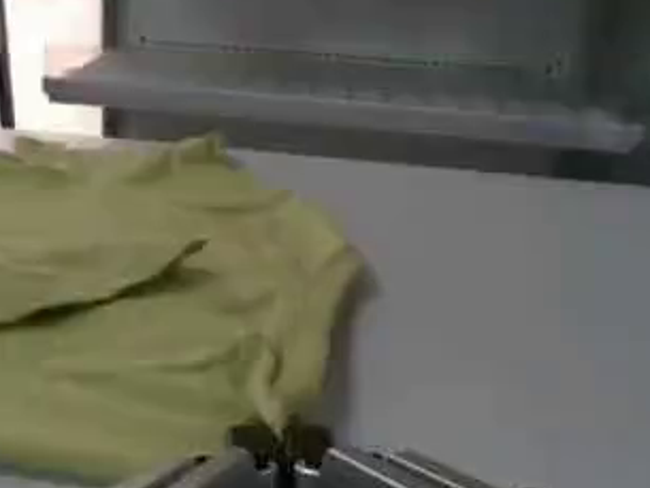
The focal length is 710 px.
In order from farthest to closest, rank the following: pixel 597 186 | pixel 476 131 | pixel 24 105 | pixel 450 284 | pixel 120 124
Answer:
pixel 24 105 → pixel 120 124 → pixel 476 131 → pixel 597 186 → pixel 450 284

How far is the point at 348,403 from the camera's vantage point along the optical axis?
0.842 ft

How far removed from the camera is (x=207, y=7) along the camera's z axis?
1.398 m

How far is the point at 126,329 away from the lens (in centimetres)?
28.7

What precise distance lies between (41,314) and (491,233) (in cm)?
26.6

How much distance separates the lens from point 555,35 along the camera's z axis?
1385 mm

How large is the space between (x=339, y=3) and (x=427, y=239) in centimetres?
107.1

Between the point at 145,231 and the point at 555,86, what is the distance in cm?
109.0

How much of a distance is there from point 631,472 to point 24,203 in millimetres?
347

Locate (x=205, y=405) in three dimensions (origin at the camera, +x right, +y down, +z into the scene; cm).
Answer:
(-4.2, 5.7, 24.2)

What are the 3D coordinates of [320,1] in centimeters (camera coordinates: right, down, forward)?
(-1.2, -46.2, 138.5)

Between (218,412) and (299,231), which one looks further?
(299,231)

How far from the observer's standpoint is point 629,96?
4.047 ft

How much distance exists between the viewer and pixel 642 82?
1301mm

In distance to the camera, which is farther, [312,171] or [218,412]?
[312,171]

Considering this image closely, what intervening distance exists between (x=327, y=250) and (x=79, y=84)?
866 mm

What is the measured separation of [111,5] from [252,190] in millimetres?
1103

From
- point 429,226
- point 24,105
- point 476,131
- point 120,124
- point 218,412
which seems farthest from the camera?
point 24,105

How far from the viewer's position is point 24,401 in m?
0.233

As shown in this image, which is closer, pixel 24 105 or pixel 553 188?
pixel 553 188

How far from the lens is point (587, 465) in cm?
23.8

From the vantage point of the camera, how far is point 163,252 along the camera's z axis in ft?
1.158

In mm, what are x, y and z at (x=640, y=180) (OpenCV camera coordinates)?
(469, -93, 1109)
